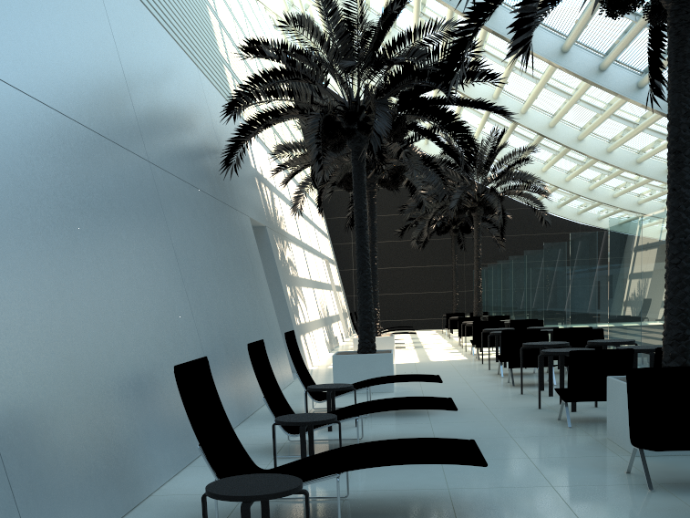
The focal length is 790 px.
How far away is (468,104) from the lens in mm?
13612

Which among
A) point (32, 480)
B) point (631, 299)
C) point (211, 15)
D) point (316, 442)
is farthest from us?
point (211, 15)

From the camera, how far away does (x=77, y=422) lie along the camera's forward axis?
5.41 meters

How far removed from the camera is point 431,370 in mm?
16567

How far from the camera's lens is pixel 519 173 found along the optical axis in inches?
1052

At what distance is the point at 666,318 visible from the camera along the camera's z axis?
772 centimetres

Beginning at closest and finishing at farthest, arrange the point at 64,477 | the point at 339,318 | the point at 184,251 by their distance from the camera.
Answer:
1. the point at 64,477
2. the point at 184,251
3. the point at 339,318

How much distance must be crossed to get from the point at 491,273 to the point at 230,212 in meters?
17.7

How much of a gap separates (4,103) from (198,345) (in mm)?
3924

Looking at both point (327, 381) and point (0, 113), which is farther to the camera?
point (327, 381)

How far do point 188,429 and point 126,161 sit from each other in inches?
113

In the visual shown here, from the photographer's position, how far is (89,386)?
582 cm

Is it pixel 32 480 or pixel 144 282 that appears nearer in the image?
pixel 32 480

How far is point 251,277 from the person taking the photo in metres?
14.0

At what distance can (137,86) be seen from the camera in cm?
999

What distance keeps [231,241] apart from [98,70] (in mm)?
4926

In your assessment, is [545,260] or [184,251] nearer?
[184,251]

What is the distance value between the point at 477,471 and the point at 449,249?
3165cm

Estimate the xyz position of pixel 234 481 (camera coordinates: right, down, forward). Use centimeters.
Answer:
(-64, 128, 446)

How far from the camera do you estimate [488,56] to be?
22758 millimetres

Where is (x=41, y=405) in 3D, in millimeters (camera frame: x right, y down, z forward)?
(-1945, 925, 4989)

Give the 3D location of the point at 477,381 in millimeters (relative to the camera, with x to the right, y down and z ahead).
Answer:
(2364, 2173, 14076)

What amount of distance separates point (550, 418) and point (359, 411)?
2.97m
